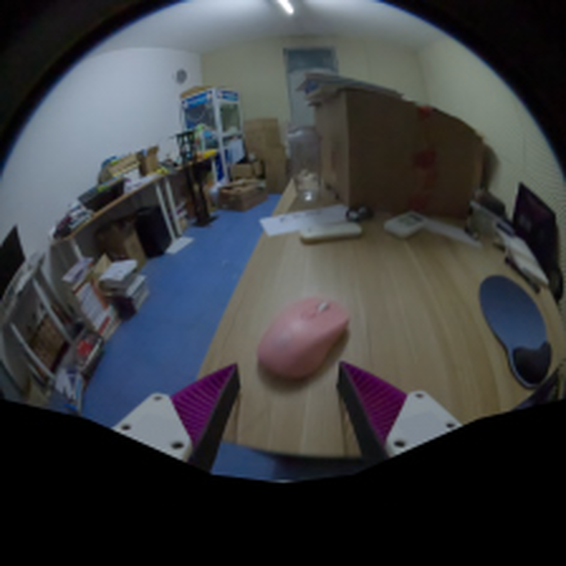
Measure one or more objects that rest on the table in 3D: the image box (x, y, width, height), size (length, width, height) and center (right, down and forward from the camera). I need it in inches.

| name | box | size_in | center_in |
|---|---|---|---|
| pink computer mouse | [258, 296, 91, 83] | [3.9, 2.3, 1.4] | [0.9, 2.1, 8.6] |

